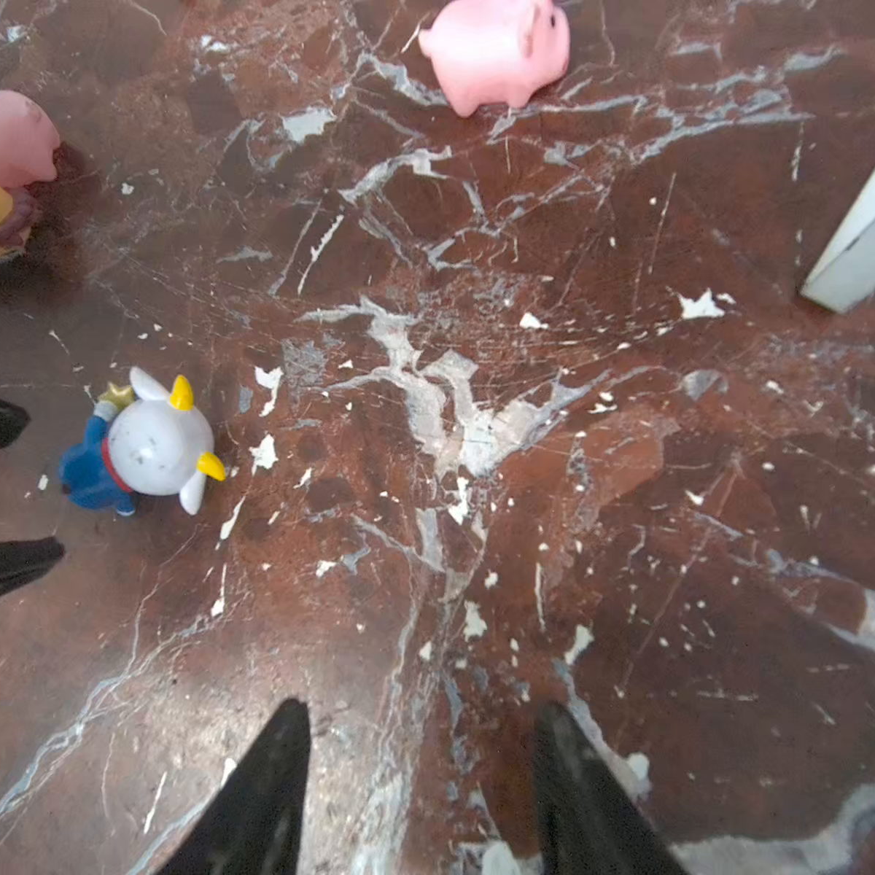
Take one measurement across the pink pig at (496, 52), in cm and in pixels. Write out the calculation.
Actual span: about 4.5 cm
Edges: (432, 63), (569, 40)
Apparent span = sqrt((569 - 432)^2 + (63 - 40)^2) = 139 px
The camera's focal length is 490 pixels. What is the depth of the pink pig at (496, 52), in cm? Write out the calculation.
Depth = focal length * actual span / apparent span = 490 * 4.5 / 139 = 15.9 cm
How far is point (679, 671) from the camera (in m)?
0.127
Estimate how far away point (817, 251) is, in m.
0.147
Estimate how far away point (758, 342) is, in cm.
14.4
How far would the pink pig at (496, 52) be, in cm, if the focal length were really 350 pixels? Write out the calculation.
Depth = focal length * actual span / apparent span = 350 * 4.5 / 139 = 11.3 cm
